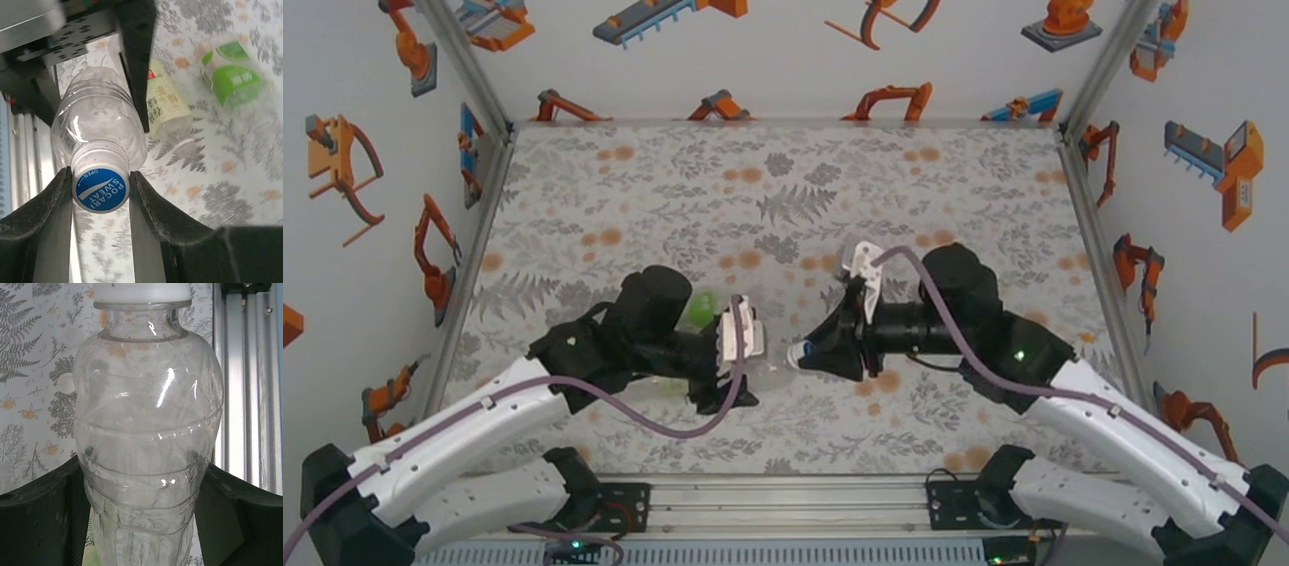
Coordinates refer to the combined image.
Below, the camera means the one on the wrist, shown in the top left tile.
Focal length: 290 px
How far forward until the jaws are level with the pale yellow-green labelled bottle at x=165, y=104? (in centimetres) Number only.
20
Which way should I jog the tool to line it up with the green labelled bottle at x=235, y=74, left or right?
right
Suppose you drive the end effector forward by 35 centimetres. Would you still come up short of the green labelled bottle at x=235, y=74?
no
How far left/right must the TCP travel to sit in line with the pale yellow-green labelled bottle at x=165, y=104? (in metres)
right: 0.08
